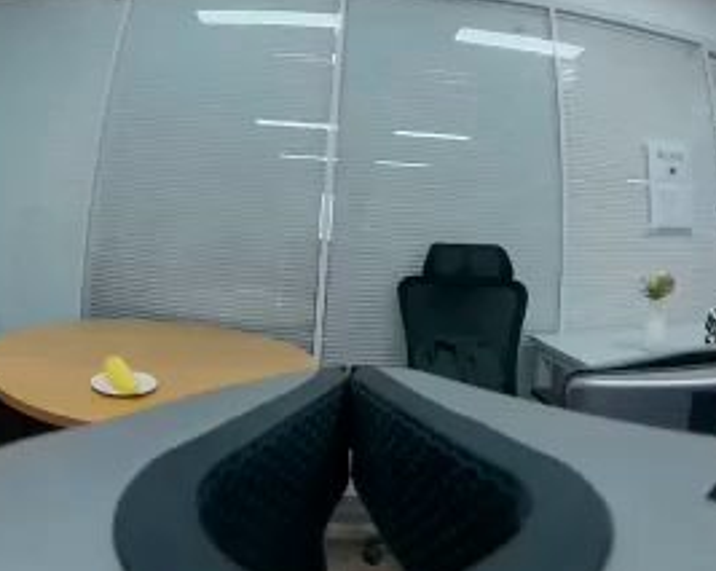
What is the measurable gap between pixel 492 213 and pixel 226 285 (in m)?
1.211

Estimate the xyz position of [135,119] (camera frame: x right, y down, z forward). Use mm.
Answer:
(-1039, -721, 1603)

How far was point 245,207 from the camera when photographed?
1.683 meters

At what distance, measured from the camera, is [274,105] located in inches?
64.47

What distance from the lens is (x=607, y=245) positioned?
1.816 meters

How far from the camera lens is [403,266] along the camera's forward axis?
175.2cm

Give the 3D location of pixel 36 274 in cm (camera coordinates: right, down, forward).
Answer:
(-152.9, 3.1, 165.9)

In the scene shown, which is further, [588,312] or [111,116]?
[588,312]

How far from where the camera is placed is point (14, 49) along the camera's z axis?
150.7 cm

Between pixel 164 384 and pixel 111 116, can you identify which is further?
pixel 111 116

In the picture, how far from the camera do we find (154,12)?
154.1 cm

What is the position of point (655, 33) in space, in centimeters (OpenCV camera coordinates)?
(176.2, -133.7, 171.8)

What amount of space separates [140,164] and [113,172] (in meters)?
0.140

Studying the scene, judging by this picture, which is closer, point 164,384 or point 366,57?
point 164,384

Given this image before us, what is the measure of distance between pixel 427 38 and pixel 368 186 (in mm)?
781

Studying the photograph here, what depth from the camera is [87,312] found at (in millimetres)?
1688

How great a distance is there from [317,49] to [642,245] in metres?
1.887

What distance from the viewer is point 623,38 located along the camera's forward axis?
1.712m

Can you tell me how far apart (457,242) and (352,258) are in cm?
46.5

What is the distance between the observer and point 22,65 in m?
1.524

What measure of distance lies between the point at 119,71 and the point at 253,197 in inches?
36.84
